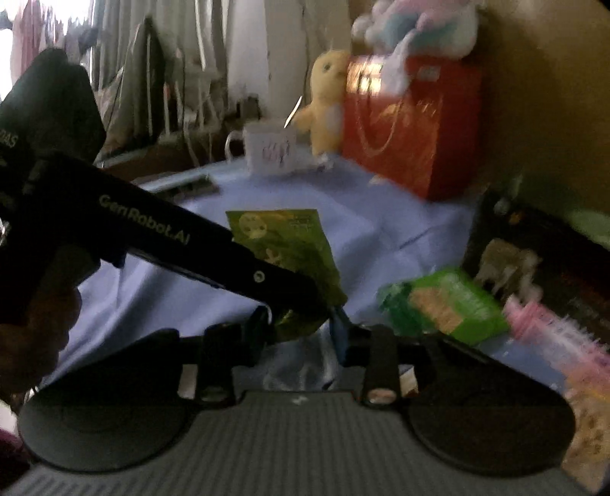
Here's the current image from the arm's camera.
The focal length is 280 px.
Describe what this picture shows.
A black gripper is over a table covered with a bluish cloth, with a green packet at its jaws and other packets, a mug, a bag and soft toys around it.

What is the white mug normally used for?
It is used for drinking beverages such as tea or coffee.

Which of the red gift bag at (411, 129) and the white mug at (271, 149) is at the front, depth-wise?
the red gift bag

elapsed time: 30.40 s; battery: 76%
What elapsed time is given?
30.40 s

